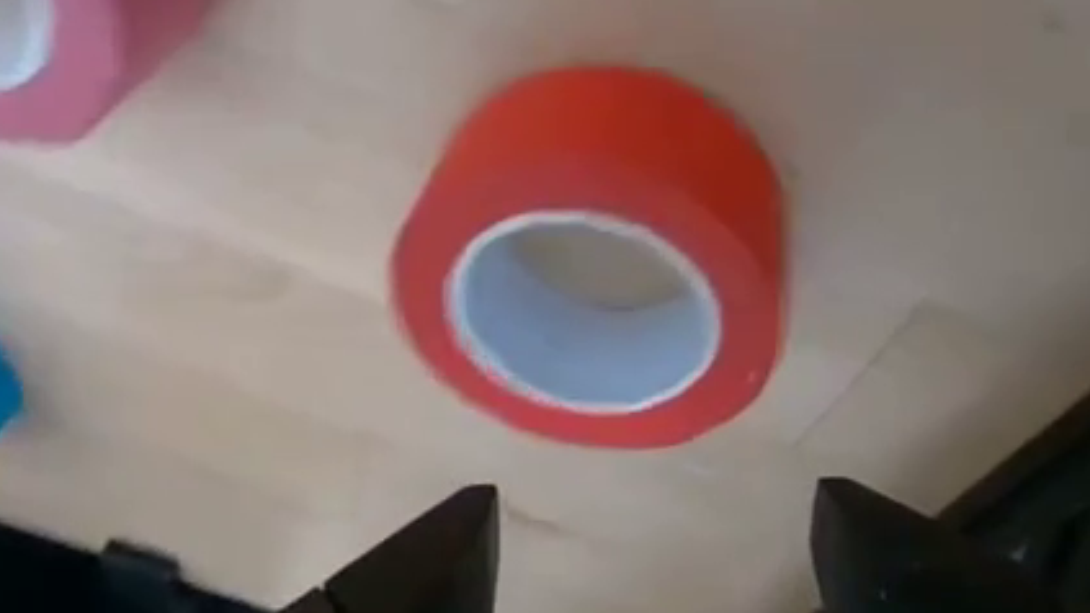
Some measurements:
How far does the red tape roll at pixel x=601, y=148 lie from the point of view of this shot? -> 0.109 metres
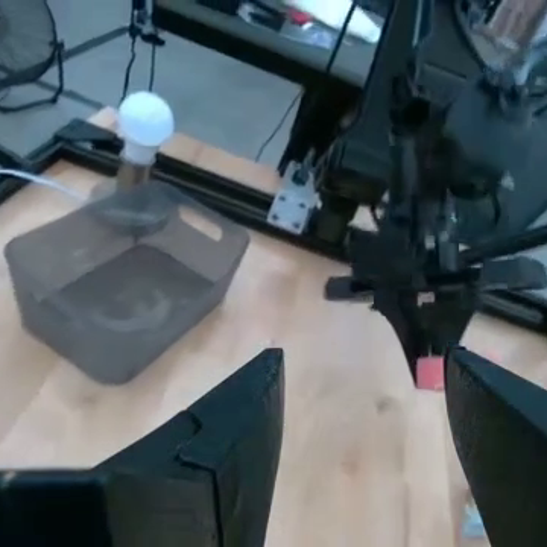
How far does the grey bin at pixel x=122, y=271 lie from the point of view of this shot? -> 0.527 metres
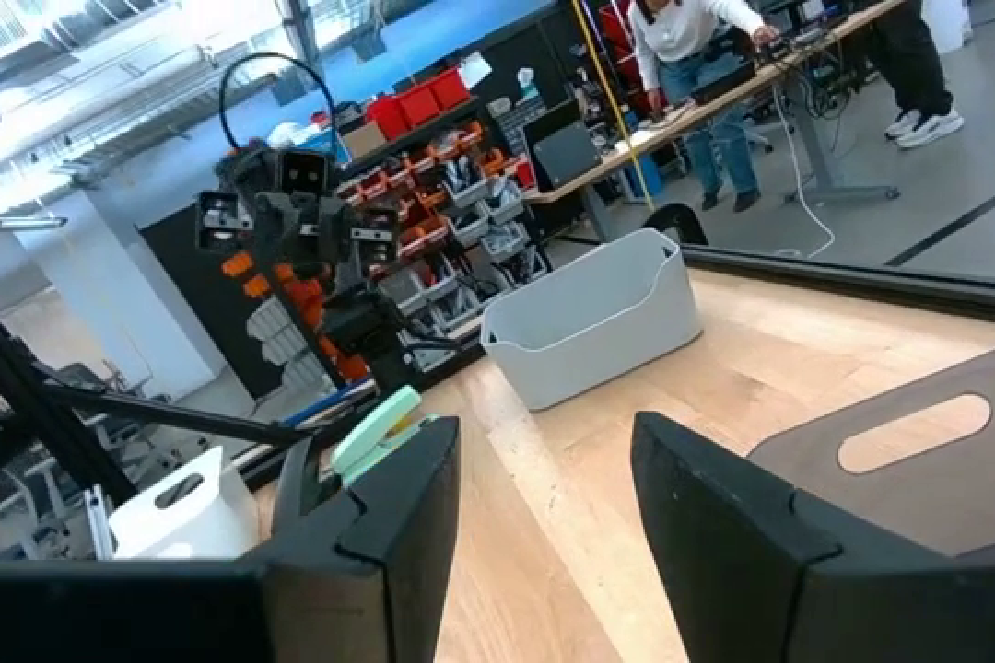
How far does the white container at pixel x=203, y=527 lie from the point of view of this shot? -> 0.519 metres
